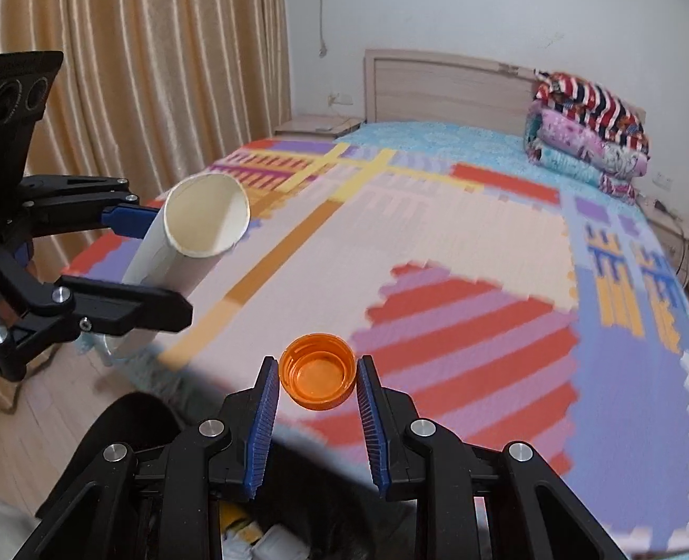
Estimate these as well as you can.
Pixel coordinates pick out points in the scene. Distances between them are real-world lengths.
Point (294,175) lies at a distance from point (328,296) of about 27.2 centimeters.
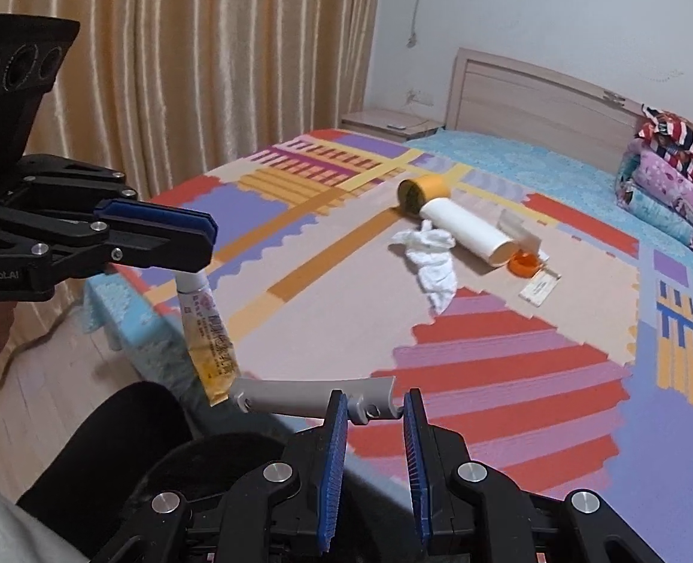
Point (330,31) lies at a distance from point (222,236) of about 183.5 centimeters.
